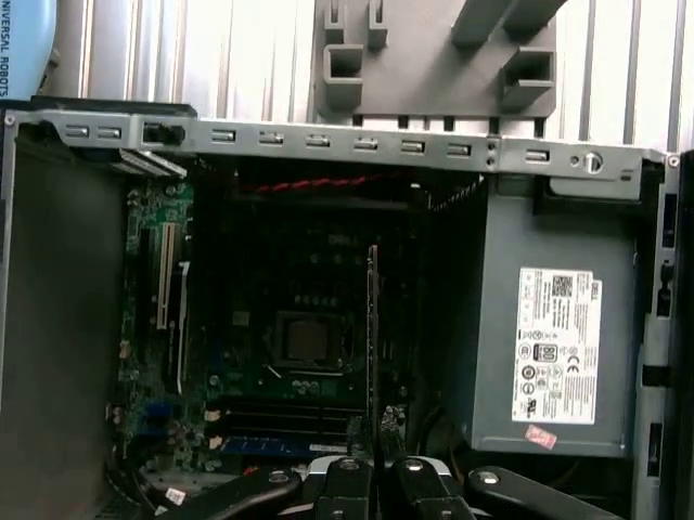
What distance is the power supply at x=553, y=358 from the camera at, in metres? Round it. around 0.22 m
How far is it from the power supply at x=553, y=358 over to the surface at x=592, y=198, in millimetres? around 81 mm
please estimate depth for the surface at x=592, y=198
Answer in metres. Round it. around 0.21 m
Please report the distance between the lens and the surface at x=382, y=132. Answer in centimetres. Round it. around 20 cm
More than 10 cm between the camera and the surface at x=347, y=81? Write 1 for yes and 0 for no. 1
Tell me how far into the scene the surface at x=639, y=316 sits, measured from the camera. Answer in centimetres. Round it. around 21 cm
